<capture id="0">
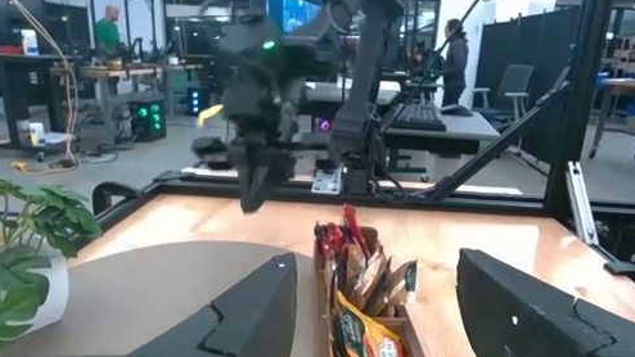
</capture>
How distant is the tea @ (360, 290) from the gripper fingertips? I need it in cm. 23.4 cm.
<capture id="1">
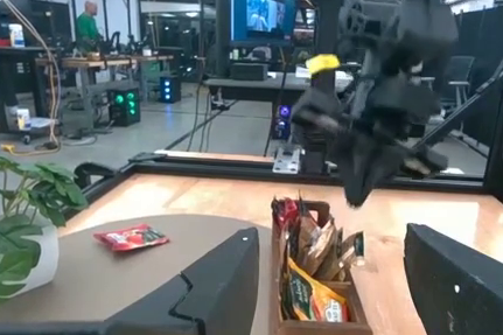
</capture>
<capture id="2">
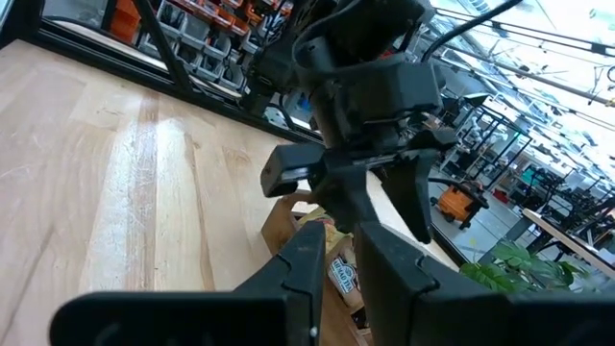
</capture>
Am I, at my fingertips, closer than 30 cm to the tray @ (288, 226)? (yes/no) Yes.
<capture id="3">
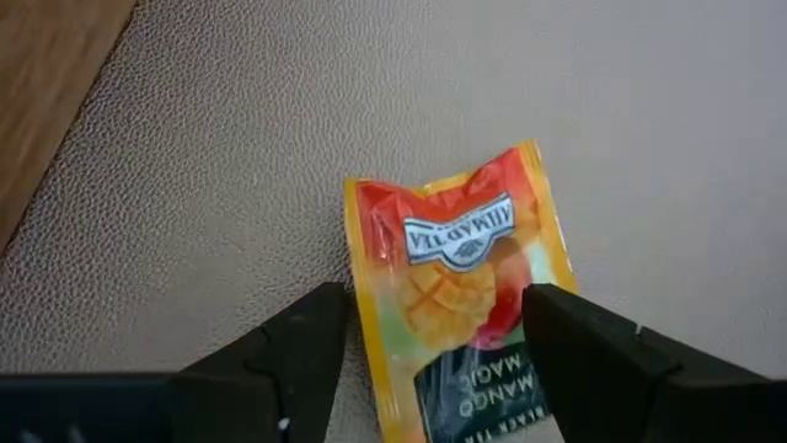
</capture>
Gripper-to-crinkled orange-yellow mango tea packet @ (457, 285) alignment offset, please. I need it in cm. Right 0.5 cm and up 0.6 cm.
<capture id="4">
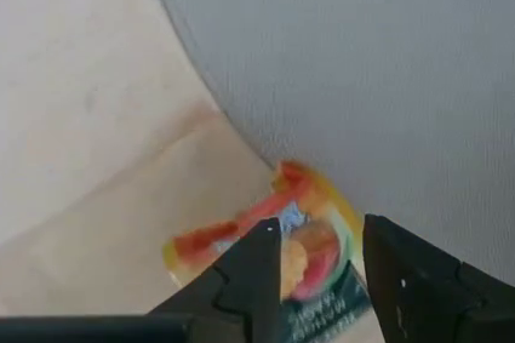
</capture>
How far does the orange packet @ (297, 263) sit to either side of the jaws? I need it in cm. Left 0.5 cm.
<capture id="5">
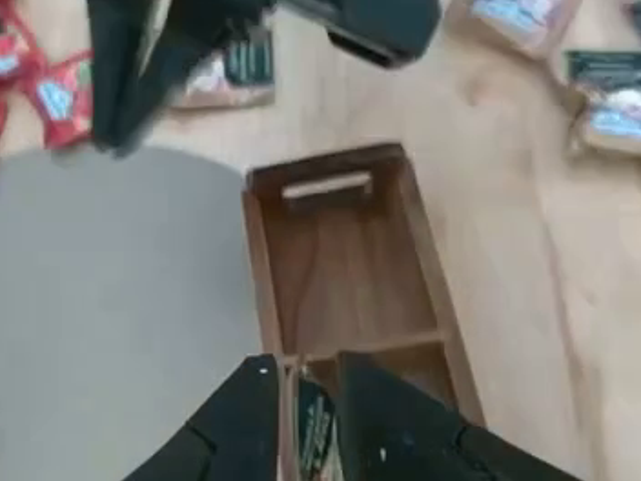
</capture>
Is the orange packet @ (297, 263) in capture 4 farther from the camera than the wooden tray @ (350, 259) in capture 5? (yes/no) No.
